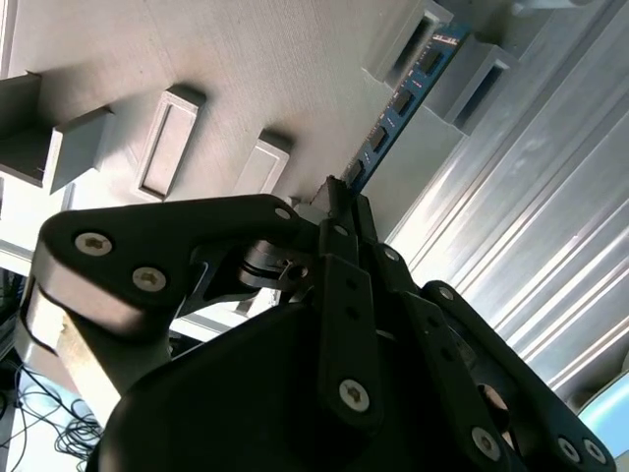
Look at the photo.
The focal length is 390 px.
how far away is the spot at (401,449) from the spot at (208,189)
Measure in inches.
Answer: It comes to 6.7 inches.
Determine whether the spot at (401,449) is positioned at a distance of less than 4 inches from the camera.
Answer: yes
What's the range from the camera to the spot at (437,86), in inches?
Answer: It's roughly 7.2 inches from the lens.
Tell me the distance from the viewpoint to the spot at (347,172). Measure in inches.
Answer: The spot at (347,172) sits about 6.7 inches away.
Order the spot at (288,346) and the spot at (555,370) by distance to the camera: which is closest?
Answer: The nearer one is the spot at (288,346).
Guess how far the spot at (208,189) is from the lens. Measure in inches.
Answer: About 8.3 inches.
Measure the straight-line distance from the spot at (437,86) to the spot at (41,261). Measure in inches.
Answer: I'd say 6.8 inches.
